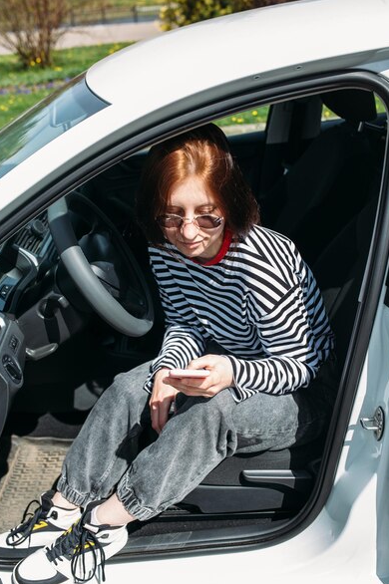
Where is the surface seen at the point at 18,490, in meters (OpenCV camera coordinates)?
(-0.55, 0.62, 2.41)

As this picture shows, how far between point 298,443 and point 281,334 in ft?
0.92

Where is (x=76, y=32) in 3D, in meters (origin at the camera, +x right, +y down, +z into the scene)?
(-1.62, -3.57, 10.64)

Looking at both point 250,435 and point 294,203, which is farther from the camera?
point 294,203

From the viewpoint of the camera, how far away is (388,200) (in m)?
1.50

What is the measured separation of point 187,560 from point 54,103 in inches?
44.7

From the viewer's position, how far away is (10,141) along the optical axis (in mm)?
1880

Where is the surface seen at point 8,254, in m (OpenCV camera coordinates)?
(-0.51, -0.10, 2.14)

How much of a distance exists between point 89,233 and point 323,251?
0.66 metres

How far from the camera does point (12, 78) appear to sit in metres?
10.1

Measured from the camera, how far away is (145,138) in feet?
4.91

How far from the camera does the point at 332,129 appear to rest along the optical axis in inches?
101

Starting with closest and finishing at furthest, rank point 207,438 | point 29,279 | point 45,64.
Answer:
1. point 207,438
2. point 29,279
3. point 45,64

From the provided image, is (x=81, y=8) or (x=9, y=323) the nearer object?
(x=9, y=323)

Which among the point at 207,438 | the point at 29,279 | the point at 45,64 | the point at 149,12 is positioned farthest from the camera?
the point at 149,12

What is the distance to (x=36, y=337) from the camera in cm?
215

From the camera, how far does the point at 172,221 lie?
1.72 metres

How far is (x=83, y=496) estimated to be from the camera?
184 cm

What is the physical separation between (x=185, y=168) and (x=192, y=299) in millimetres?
388

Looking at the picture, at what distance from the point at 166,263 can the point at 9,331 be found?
0.43 meters

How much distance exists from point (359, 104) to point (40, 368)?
122 cm

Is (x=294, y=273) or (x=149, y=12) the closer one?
(x=294, y=273)

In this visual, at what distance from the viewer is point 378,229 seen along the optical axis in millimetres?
1522
